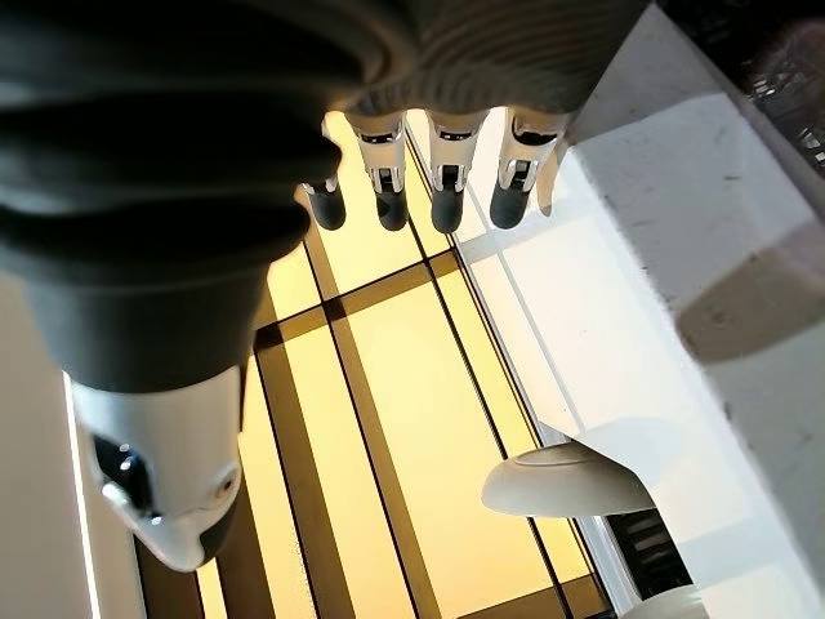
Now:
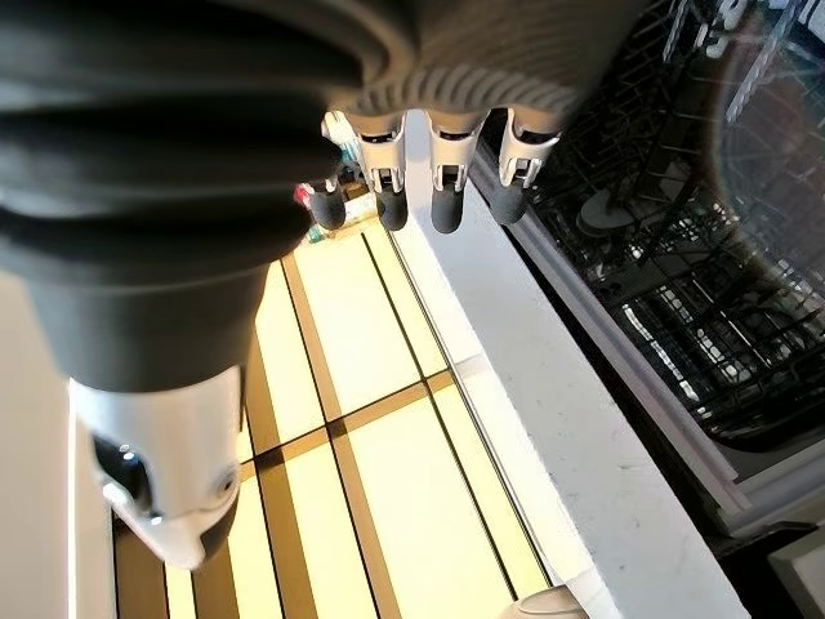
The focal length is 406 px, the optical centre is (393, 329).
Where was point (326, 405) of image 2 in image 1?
[322, 283]
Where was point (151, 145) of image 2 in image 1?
on the gripper
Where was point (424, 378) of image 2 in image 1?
[427, 258]
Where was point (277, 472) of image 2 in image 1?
[277, 352]
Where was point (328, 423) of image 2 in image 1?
[325, 302]
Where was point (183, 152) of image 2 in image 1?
on the gripper
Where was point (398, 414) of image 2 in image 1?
[400, 299]
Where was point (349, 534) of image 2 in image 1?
[351, 414]
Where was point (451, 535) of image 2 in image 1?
[450, 415]
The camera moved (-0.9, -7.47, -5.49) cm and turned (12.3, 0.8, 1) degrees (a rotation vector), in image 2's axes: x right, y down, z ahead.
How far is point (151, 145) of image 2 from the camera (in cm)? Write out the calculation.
Match in image 1: it moves with the camera, so can't triangulate
Depth ≈ 4.6 cm
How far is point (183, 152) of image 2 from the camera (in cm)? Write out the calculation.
Match in image 1: it moves with the camera, so can't triangulate
Depth ≈ 4.8 cm
